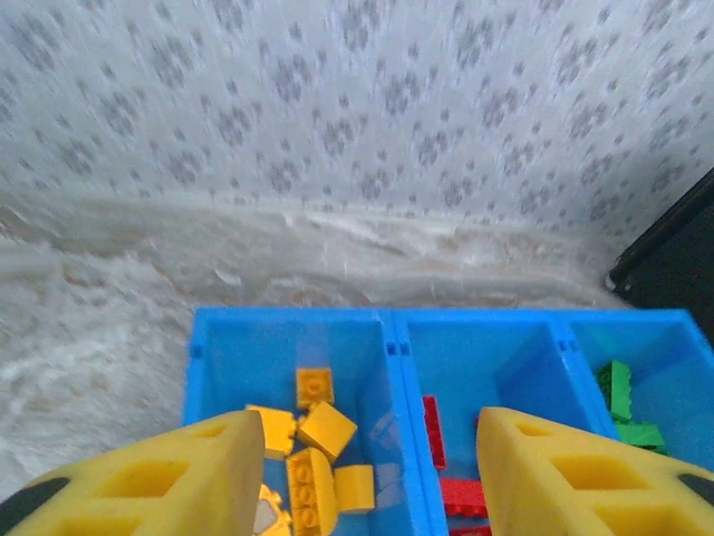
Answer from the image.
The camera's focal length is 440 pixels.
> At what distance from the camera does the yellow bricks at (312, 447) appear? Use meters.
0.371 meters
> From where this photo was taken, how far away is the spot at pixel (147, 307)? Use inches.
17.3 inches
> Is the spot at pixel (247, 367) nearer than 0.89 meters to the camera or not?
yes
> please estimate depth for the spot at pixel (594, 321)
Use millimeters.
401 millimeters
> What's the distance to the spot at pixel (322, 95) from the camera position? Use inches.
18.2 inches
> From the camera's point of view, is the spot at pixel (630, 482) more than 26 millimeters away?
yes
